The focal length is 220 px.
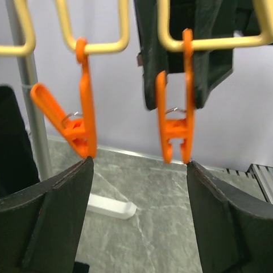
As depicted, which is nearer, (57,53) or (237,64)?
(237,64)

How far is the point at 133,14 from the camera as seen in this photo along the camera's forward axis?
0.502 meters

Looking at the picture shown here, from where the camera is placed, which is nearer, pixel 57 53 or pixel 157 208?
pixel 157 208

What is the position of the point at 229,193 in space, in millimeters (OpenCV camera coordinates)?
(38, 23, 88)

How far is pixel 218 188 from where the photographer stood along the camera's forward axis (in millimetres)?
93

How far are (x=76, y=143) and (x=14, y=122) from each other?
0.291 feet

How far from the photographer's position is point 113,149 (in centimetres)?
65.0

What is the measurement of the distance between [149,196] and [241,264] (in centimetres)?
46.3

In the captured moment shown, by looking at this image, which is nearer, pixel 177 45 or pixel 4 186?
pixel 177 45

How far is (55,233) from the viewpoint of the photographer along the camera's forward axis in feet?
0.307

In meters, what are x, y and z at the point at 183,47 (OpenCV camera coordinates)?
(0.025, -0.047, 0.115)

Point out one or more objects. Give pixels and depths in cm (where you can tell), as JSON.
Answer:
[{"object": "hanger", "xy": [189, 85]}, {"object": "metal pole", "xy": [26, 85], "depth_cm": 31.8}, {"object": "grey marbled table", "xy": [155, 239], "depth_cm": 42.6}]

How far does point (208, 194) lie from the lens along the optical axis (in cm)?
9.4

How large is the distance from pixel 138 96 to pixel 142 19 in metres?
0.480

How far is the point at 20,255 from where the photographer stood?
0.070m

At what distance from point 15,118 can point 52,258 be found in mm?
140

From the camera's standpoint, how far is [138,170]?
587mm

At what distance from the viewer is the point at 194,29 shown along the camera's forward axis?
0.118m
